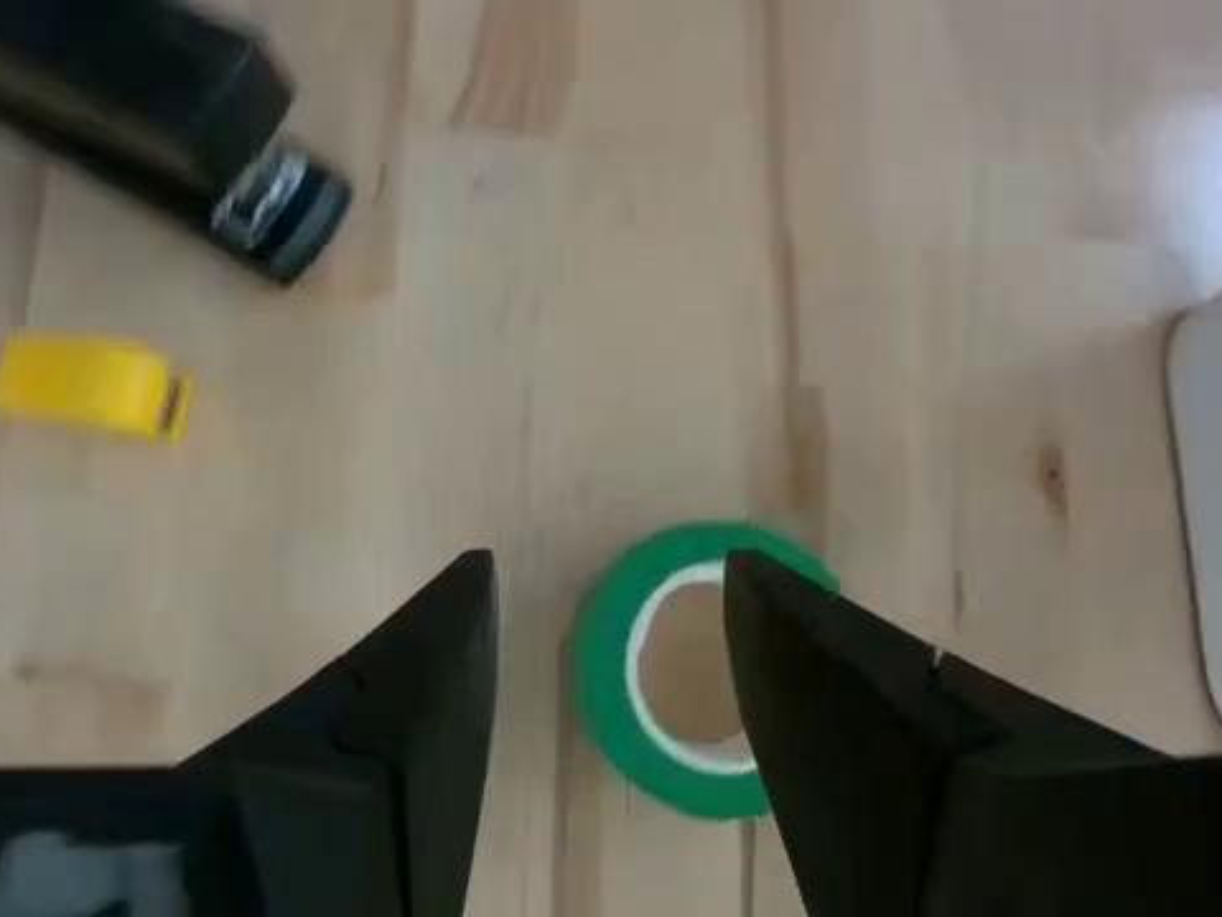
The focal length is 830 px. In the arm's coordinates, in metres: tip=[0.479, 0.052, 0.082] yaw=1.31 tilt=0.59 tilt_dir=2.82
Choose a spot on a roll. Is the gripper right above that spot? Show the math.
Roll: at (696, 668)
Where the gripper would land: (587, 620)
Error right in the picture ≈ 0.024 m
Error up in the picture ≈ -0.010 m
Picture right, in the arm's axes = (cos(yaw), sin(yaw)) = (cos(1.31), sin(1.31)) = (0.258, 0.966)
Picture up, in the arm's axes = (-sin(yaw), cos(yaw)) = (-0.966, 0.258)
Move = error right * picture right + error up * picture up = 0.024 * (0.258, 0.966) + (-0.010) * (-0.966, 0.258) = (0.016, 0.021) m
New position = tip + move = (0.479, 0.052) + (0.016, 0.021) = (0.495, 0.073) m
Length of the move = sqrt(0.016^2 + 0.021^2) = 0.026 m
Lined up (within 0.02 m)? 0.026 >= 0.02, so no
